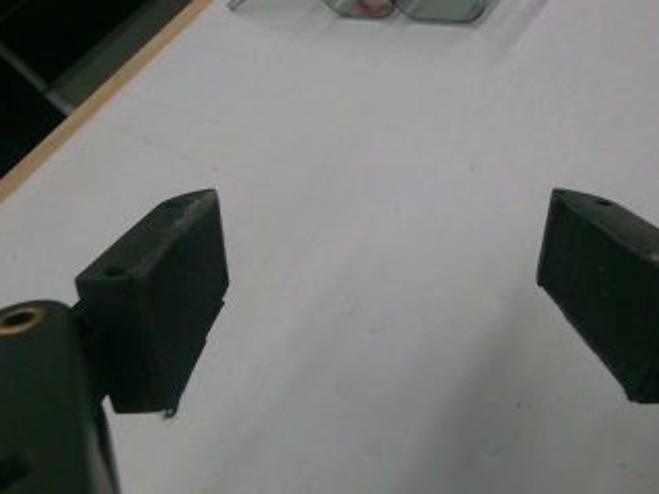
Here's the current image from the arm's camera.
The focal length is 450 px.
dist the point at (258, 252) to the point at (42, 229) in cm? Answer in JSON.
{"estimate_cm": 17.2}
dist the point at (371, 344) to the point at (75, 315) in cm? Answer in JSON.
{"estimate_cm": 10.2}
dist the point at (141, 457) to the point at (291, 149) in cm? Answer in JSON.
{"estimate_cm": 15.8}
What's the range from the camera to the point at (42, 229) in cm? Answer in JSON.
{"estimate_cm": 29.3}
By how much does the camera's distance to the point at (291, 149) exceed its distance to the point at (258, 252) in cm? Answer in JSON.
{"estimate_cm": 3.7}
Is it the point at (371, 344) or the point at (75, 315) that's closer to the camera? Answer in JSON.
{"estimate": "point at (75, 315)"}
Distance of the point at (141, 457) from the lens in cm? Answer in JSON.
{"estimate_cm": 16.7}
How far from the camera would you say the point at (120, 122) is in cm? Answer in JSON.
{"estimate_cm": 34.8}
